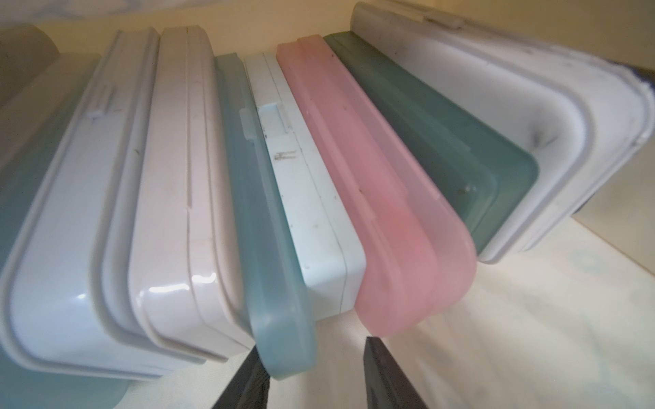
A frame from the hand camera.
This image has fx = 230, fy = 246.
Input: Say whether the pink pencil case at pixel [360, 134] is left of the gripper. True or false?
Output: False.
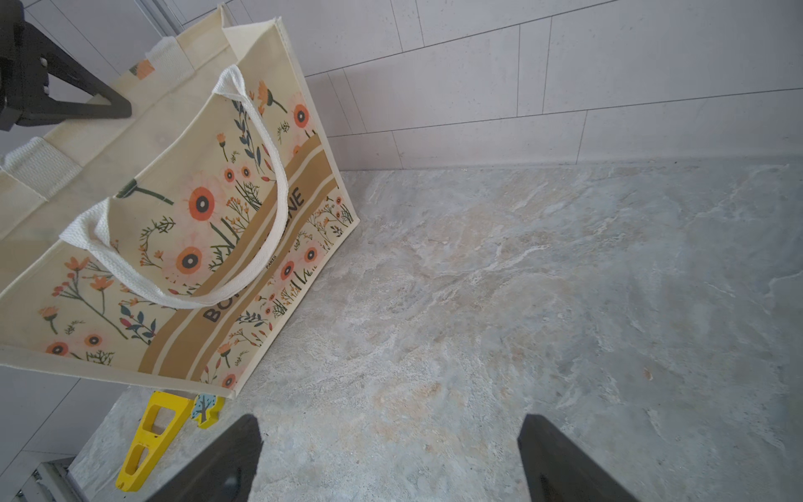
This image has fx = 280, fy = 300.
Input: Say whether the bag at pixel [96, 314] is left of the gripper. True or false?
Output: True.
